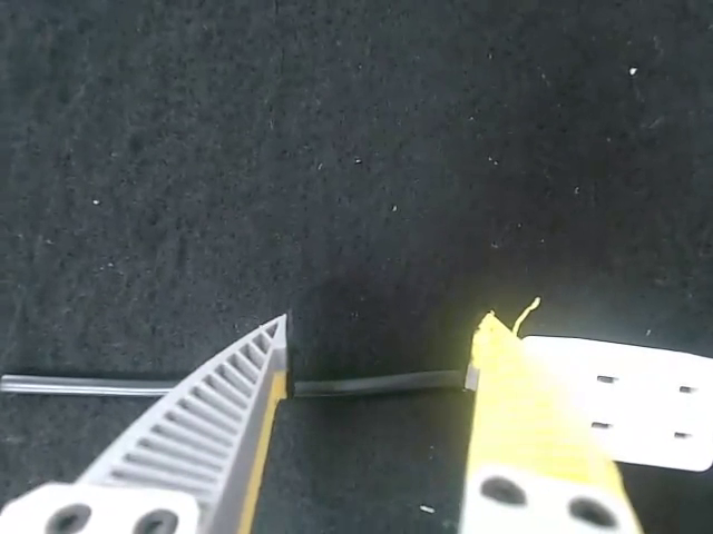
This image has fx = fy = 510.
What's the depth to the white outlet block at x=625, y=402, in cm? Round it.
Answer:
13 centimetres
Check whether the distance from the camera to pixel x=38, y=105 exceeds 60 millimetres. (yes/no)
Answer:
yes
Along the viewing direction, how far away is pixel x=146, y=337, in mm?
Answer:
142 millimetres
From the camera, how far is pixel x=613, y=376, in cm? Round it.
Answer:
13 centimetres
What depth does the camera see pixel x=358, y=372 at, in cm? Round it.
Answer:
15 centimetres
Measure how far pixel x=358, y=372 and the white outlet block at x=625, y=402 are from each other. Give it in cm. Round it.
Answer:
7 centimetres
